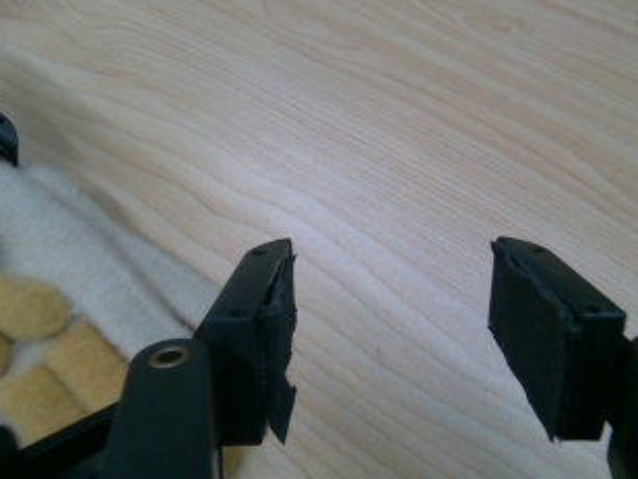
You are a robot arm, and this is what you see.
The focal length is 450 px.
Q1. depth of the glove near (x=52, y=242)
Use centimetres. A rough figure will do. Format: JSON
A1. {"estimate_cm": 16}

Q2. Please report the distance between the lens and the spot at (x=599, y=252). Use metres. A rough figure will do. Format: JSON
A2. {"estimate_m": 0.18}

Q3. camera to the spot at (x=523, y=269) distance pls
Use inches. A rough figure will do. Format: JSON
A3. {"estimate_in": 3}

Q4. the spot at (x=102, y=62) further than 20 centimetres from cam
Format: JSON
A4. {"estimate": true}

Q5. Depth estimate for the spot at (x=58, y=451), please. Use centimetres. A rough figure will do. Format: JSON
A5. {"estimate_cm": 6}

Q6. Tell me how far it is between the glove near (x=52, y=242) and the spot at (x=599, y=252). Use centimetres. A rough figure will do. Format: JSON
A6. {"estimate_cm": 21}

